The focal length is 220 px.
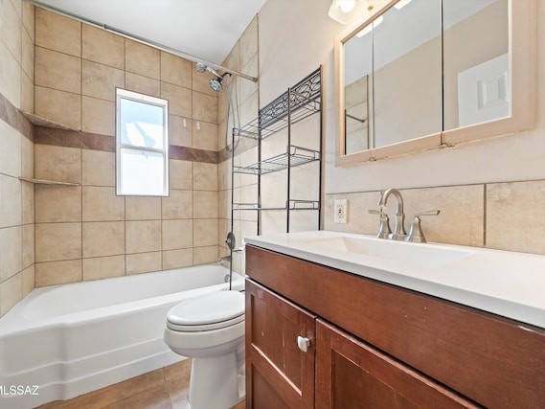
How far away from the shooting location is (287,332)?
27.0 inches

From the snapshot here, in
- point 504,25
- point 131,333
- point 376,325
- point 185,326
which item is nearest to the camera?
point 376,325

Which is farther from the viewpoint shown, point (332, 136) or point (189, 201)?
point (189, 201)

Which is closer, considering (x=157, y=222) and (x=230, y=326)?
(x=230, y=326)

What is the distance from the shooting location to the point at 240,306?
3.93 feet

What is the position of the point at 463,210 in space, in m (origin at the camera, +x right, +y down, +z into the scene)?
(0.58, 0.02, 0.72)

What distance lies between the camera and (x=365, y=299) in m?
0.48

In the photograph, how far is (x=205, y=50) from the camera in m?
2.18

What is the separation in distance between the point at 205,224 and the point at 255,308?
5.76 ft

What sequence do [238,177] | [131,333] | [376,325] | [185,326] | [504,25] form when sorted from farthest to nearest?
[238,177]
[131,333]
[185,326]
[504,25]
[376,325]

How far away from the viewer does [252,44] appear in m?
1.84

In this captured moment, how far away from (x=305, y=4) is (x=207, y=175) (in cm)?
170

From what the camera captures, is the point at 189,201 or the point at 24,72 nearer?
the point at 24,72

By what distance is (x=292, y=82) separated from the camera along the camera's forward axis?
141cm

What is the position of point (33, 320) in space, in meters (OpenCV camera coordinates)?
(-1.34, 0.65, 1.17)

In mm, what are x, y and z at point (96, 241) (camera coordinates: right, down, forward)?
(-1541, 325, 1863)

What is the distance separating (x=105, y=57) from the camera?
190 cm

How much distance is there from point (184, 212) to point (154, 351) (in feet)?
4.15

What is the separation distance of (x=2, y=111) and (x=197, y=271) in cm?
182

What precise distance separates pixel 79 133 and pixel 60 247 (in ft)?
3.14

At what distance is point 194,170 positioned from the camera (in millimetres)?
2372

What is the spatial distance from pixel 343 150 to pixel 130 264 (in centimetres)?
207

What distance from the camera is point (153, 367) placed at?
1383mm
